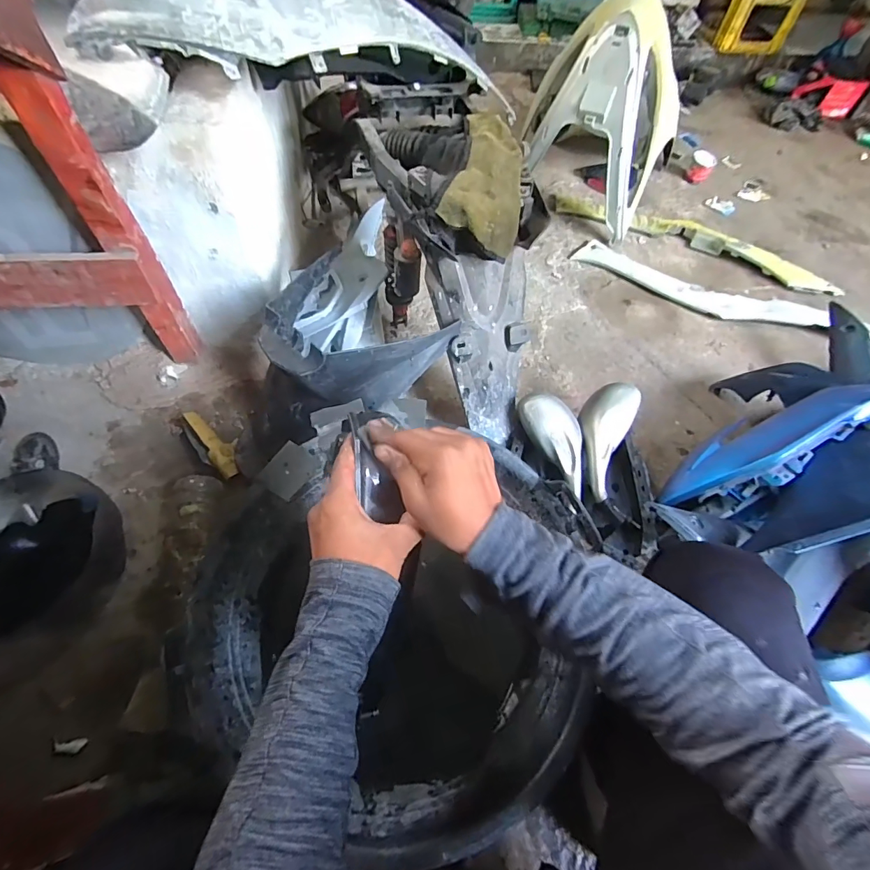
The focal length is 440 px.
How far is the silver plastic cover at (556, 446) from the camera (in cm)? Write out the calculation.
Endpoints: (518, 403), (582, 484)
Actual size ≈ 19.8 cm
Apparent size = sqrt((582 - 518)^2 + (484 - 403)^2) = 103 px
Distance = focal length * actual size / apparent size = 440 * 19.8 / 103 = 84.6 cm
